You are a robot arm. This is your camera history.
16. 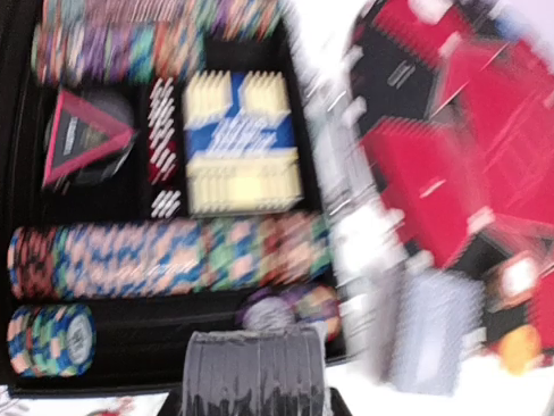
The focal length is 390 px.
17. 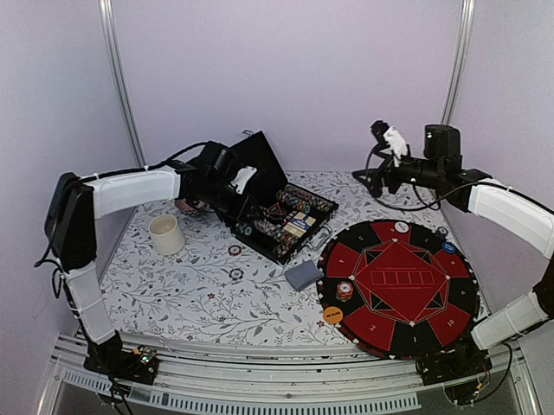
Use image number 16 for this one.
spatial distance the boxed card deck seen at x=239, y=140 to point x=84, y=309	5.5 inches
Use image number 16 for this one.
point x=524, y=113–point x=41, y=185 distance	19.5 inches
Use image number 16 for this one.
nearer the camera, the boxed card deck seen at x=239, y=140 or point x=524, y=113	The boxed card deck seen at x=239, y=140
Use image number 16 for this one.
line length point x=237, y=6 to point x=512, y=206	12.4 inches
